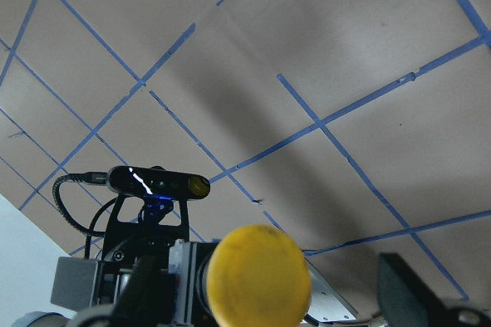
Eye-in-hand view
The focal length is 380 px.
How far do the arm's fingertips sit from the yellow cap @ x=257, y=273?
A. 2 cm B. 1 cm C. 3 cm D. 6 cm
C
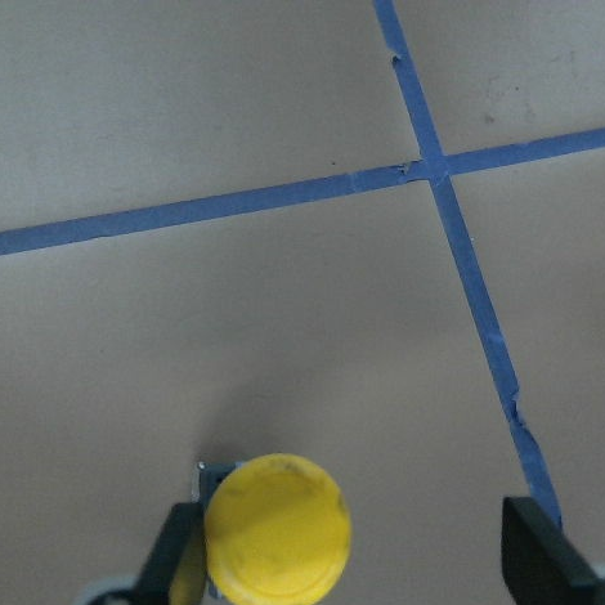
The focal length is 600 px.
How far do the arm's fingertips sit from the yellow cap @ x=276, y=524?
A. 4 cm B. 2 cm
B
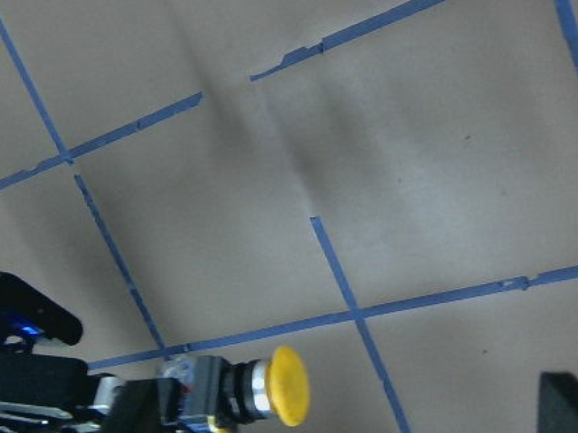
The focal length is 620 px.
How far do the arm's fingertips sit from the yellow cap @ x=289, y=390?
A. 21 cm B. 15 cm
A
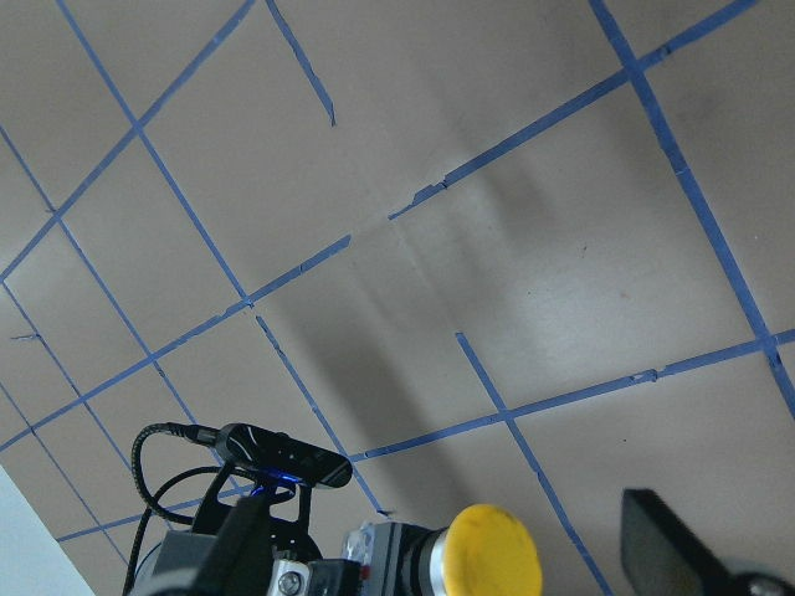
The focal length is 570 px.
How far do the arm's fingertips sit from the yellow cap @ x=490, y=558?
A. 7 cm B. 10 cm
A
